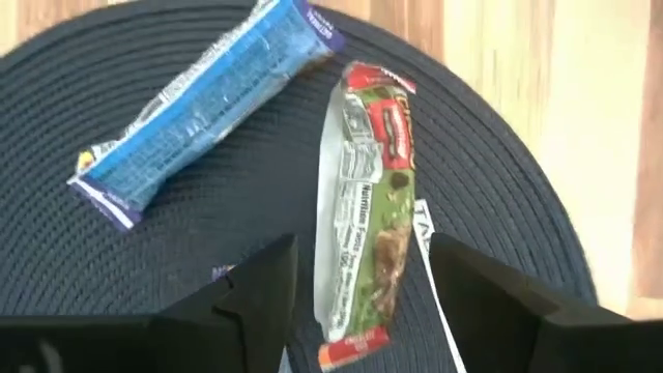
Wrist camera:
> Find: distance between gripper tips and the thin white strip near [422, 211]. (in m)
0.054 meters
